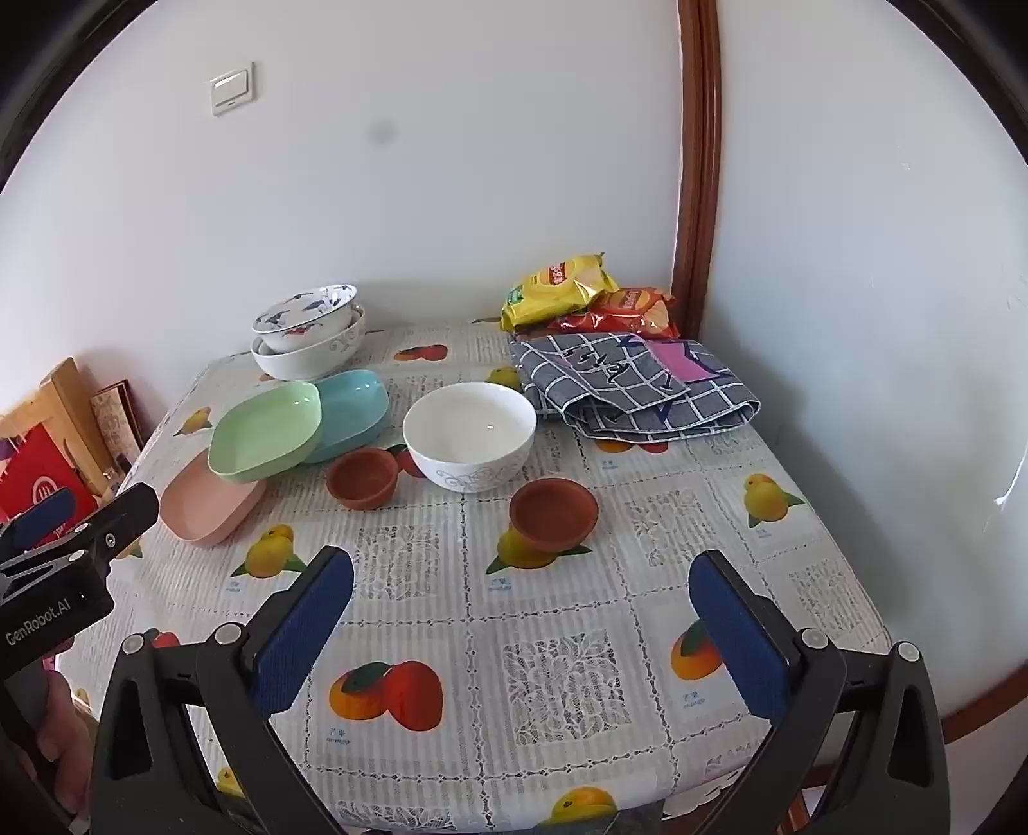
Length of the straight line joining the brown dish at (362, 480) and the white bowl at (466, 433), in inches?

~4.6 in.

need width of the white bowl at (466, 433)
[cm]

~11.9 cm.

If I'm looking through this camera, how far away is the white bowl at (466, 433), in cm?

~40.5 cm.

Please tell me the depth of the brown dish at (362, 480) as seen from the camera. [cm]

~36.7 cm.

